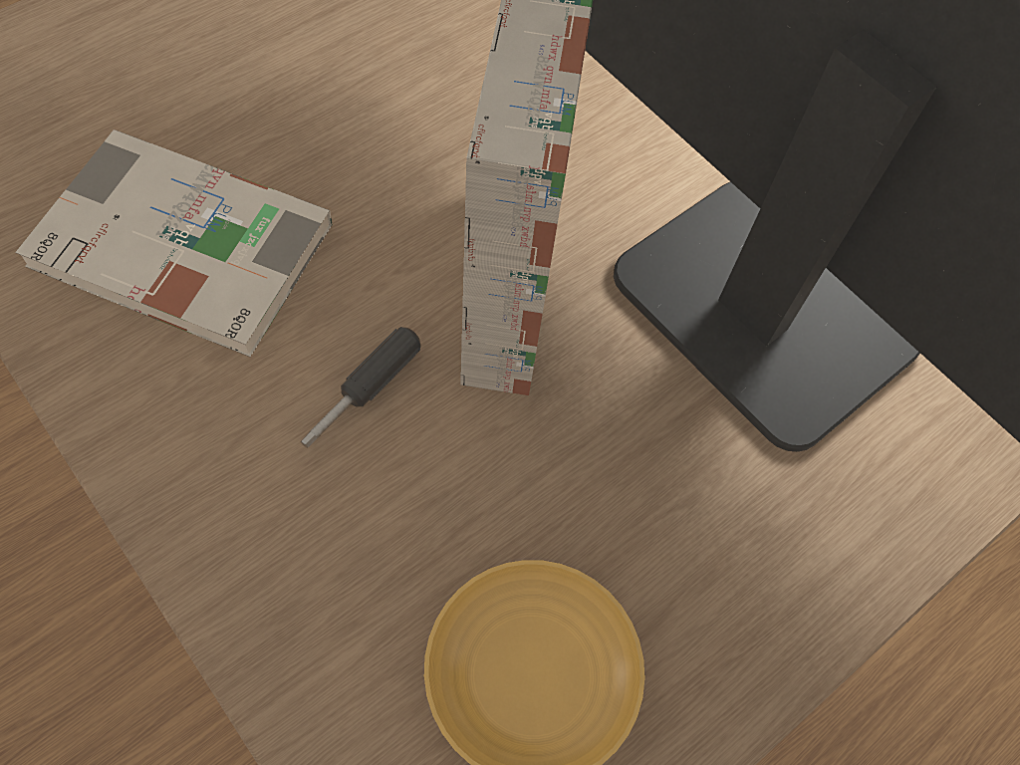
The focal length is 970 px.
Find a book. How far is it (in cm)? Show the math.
Position in the image: (178, 241)
Opposite edges: (63, 193), (294, 285)
Size in pixels = sqrt((294 - 63)**2 + (285 - 193)**2) = 249 px
Actual size ~ 20.7 cm
Distance from the camera = focal length * actual size / size in pixels = 970 * 20.7 / 249 = 80.6 cm
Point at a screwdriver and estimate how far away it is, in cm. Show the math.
Position in the image: (371, 377)
Opposite edges: (303, 445), (414, 333)
Size in pixels = sqrt((414 - 303)**2 + (445 - 333)**2) = 158 px
Actual size ~ 11.9 cm
Distance from the camera = focal length * actual size / size in pixels = 970 * 11.9 / 158 = 73.1 cm
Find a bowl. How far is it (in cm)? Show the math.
Position in the image: (534, 667)
Opposite edges: (424, 662), (642, 662)
Size in pixels = 642 - 424 = 218 px
Actual size ~ 14.4 cm
Distance from the camera = focal length * actual size / size in pixels = 970 * 14.4 / 218 = 64.1 cm
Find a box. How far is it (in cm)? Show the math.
Position in the image: (518, 185)
Opposite edges: (466, 183), (561, 198)
Size in pixels = sqrt((561 - 466)**2 + (198 - 183)**2) = 96 px
Actual size ~ 5.3 cm
Distance from the camera = focal length * actual size / size in pixels = 970 * 5.3 / 96 = 53.6 cm
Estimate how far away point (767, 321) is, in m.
0.756
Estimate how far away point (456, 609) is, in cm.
65.5
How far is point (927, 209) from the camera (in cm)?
60.2
